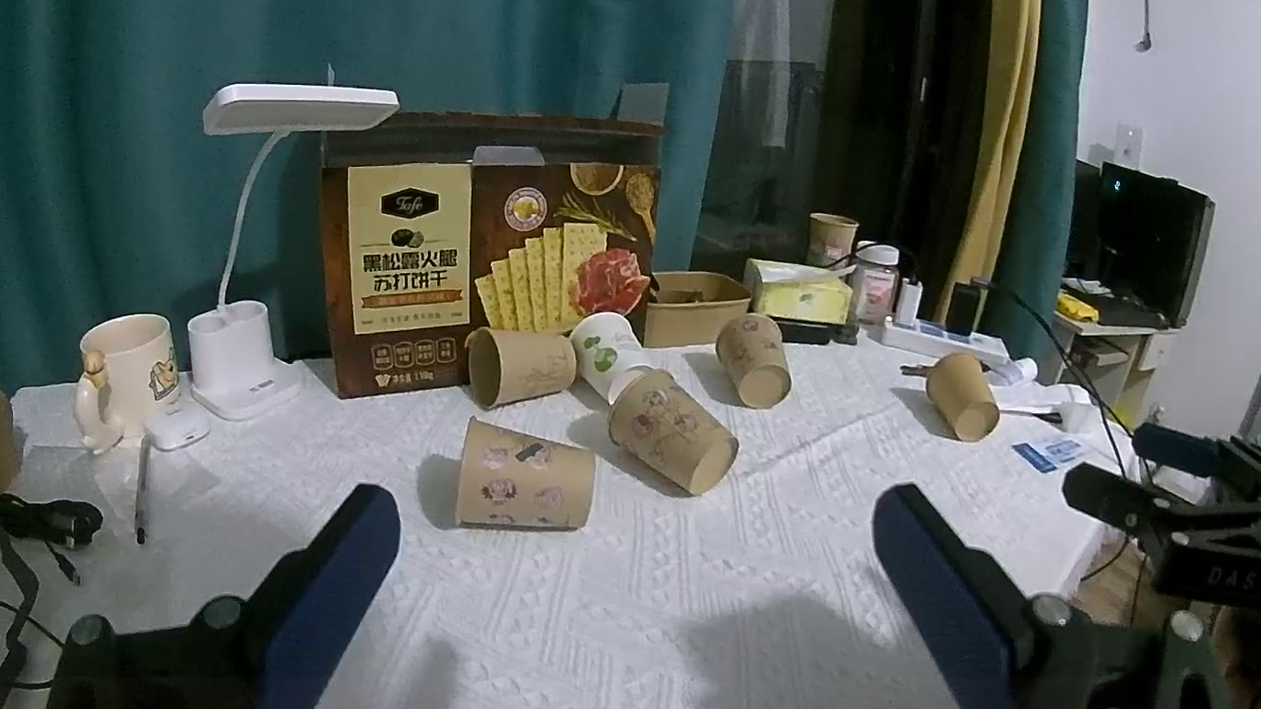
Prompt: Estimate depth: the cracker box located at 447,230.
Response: Roughly 0.479 m.

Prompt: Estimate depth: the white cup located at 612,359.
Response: Roughly 0.516 m.

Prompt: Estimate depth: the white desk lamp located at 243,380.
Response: Roughly 0.441 m.

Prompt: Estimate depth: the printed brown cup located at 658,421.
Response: Roughly 0.418 m.

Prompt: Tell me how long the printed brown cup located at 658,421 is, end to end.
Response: Roughly 0.101 m.

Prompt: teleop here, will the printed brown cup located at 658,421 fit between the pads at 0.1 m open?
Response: Yes.

